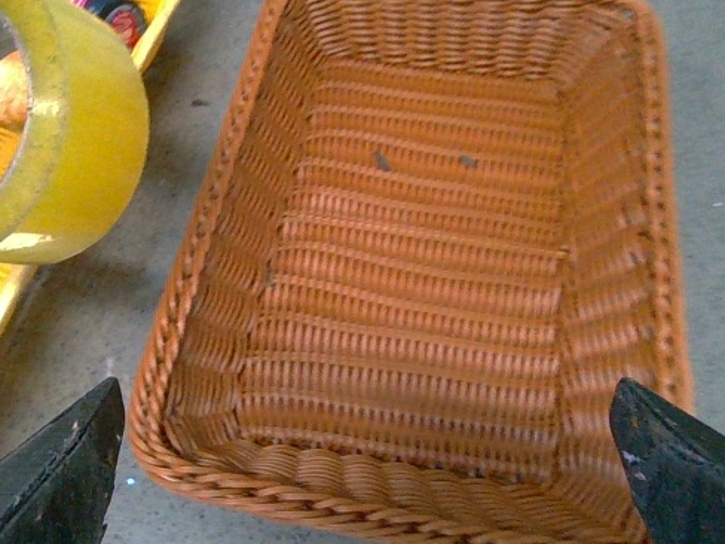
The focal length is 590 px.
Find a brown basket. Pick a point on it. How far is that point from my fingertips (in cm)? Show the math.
Where the fingertips would meet: pixel (353, 394), depth ≈ 10.0 cm
Brown basket: pixel (425, 240), depth ≈ 35.4 cm
Forward = object depth − fingertip depth = 35.4 − 10.0 = 25.4 cm
Right of the fingertips ≈ 6.3 cm
Down from the fingertips ≈ -3.5 cm
Total distance = √(forward² + right² + down²) = √(25.4² + 6.3² + (-3.5)²) = 26.4 cm
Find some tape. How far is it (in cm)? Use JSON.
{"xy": [54, 121], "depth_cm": 18.8}
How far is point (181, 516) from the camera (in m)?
0.298
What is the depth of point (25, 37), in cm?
19.2
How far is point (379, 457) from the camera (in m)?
0.300
